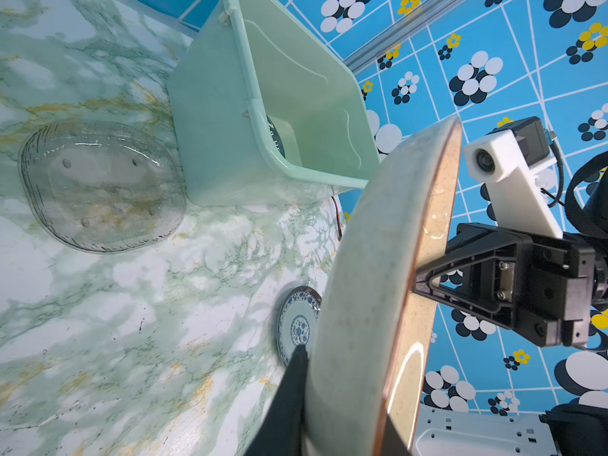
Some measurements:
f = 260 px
### what is distance of pixel (49, 21) to the camera
Roughly is fine. Tell me briefly.
12 inches or so.

### Depth check: is pixel (284, 202) in front of pixel (416, 112) from the camera's point of view? Return a boolean.
True

### Tell me the distance between pixel (79, 340) and pixel (516, 36). Roughly is fine. Tell me briefly.
Somewhere around 35 inches.

### Could you tell me how far apart pixel (49, 21) and pixel (243, 285) really are? Roughly is fine. Tell me briefly.
Best guess: 16 inches.

